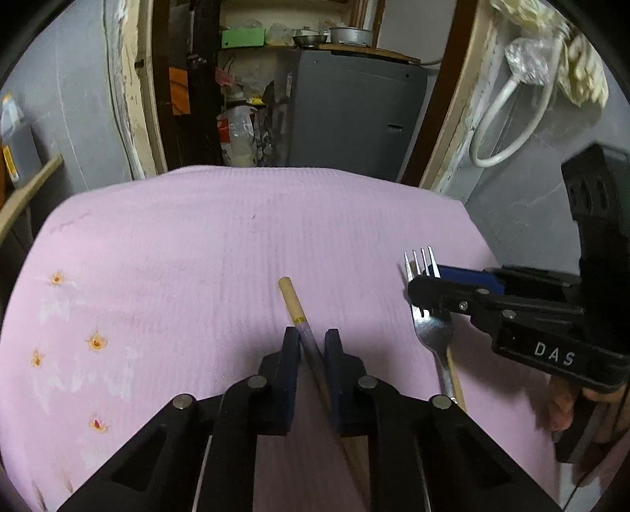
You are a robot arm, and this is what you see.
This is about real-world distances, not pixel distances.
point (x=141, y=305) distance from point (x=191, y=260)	0.04 metres
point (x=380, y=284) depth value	0.15 metres
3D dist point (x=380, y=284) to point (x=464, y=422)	0.11 metres
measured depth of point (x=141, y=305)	0.12 metres
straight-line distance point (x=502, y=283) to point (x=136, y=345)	0.23 metres
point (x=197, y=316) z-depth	0.12 metres
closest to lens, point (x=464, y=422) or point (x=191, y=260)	point (x=464, y=422)
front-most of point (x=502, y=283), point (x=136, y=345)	point (x=136, y=345)
